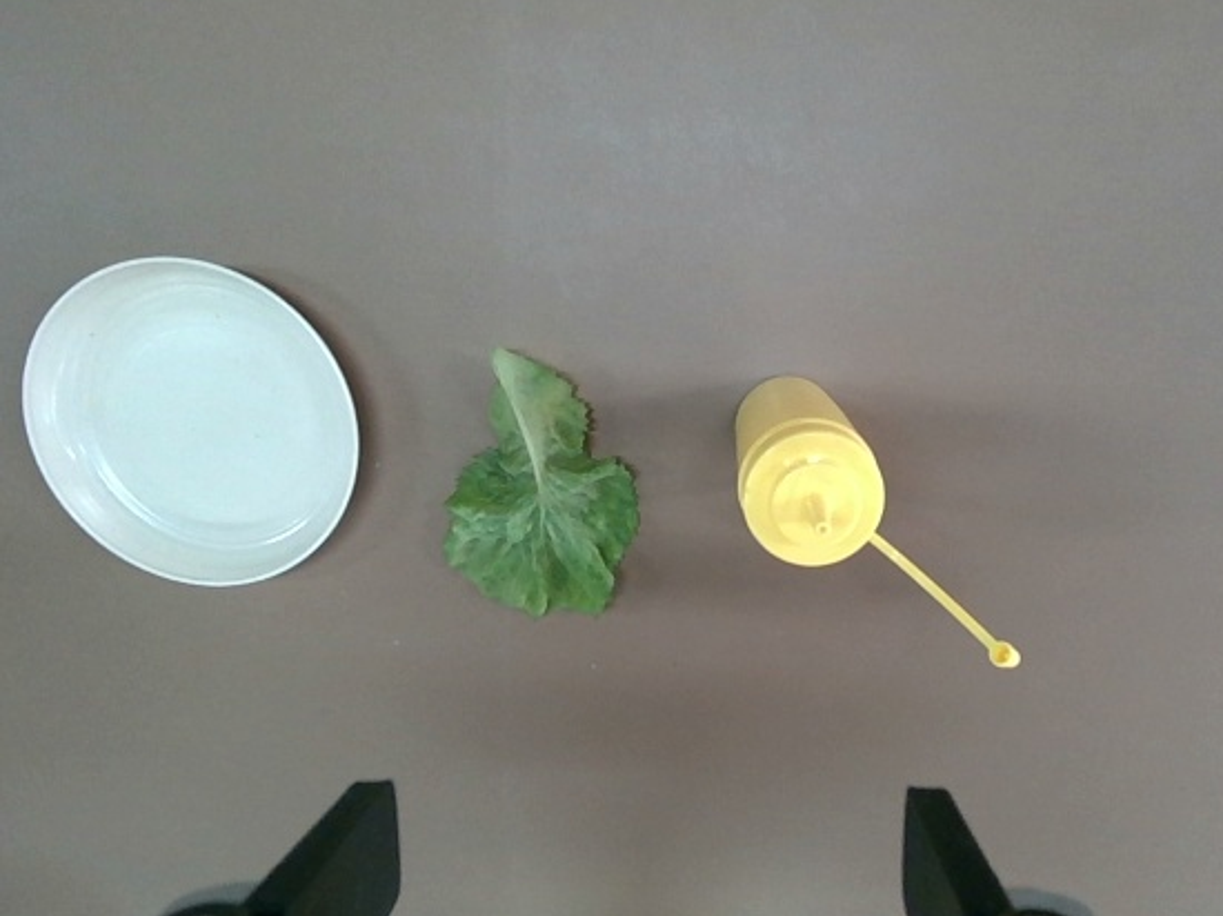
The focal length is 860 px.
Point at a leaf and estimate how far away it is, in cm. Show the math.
Pixel: (541, 512)
Endpoints: (511, 605), (579, 400)
Size in pixels = sqrt((579 - 511)**2 + (605 - 400)**2) = 216 px
Real size ~ 14.1 cm
Distance from the camera = focal length * real size / size in pixels = 860 * 14.1 / 216 = 56.1 cm
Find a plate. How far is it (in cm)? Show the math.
Pixel: (190, 412)
Endpoints: (65, 295), (316, 546)
Size in pixels = sqrt((316 - 65)**2 + (546 - 295)**2) = 355 px
Real size ~ 20.0 cm
Distance from the camera = focal length * real size / size in pixels = 860 * 20.0 / 355 = 48.5 cm
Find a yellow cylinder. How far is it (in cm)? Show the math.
Pixel: (808, 474)
Endpoints: (743, 511), (856, 436)
Size in pixels = sqrt((856 - 743)**2 + (511 - 436)**2) = 136 px
Real size ~ 5.8 cm
Distance from the camera = focal length * real size / size in pixels = 860 * 5.8 / 136 = 36.7 cm
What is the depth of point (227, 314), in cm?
50.7
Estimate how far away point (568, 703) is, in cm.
58.2
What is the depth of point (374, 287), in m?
0.51
